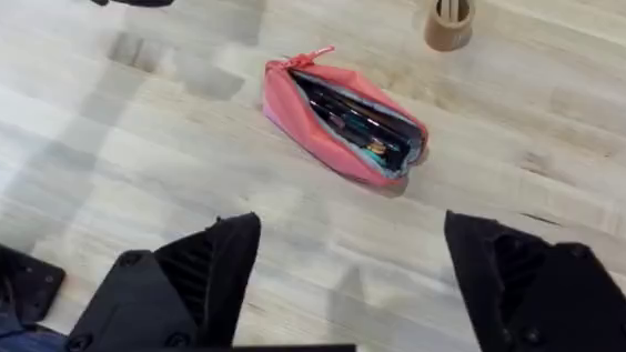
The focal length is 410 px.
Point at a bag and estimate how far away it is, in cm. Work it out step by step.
Pixel: (343, 116)
Edges: (274, 60), (407, 174)
Size in the image = sqrt((407 - 274)^2 + (174 - 60)^2) = 175 px
Real size: about 21.4 cm
Depth = focal length * real size / size in the image = 410 * 21.4 / 175 = 50.1 cm
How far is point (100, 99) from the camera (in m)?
0.575
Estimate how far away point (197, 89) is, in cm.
57.6
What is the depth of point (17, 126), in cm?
56.9
